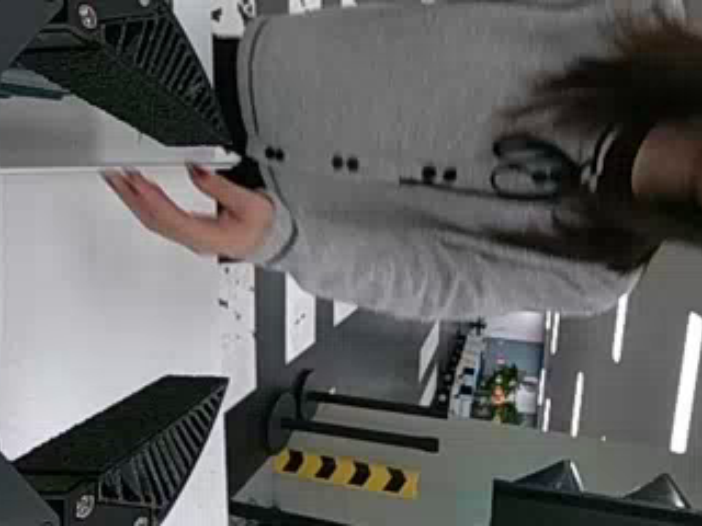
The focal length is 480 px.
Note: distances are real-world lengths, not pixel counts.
What's the as-the-crow-flies distance from the spot at (428, 244) to the spot at (455, 75)?
My estimate is 21.3 cm.

Where along the depth axis is the spot at (240, 382), counting from the camera?
226.1 cm or so.

Would you say the spot at (279, 472) lies more than 100 cm from where the camera is? Reply YES or NO.
YES

depth of the spot at (428, 244)
It's about 62.5 cm away.

From the camera, how far is the spot at (154, 461)?
It's about 19.6 cm away.

Could you estimate how far the spot at (442, 79) is from the camera?
57.5 cm.

